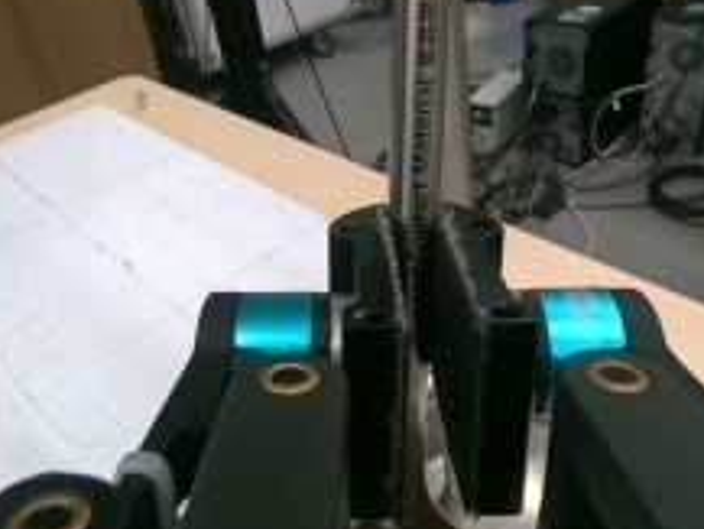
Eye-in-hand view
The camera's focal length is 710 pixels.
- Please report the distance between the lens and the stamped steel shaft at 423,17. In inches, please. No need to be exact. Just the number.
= 4
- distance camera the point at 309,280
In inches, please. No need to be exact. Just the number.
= 18
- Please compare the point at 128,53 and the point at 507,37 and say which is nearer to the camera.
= point at 128,53
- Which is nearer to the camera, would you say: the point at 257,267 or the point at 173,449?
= point at 173,449
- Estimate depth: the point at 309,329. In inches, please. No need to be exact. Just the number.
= 3
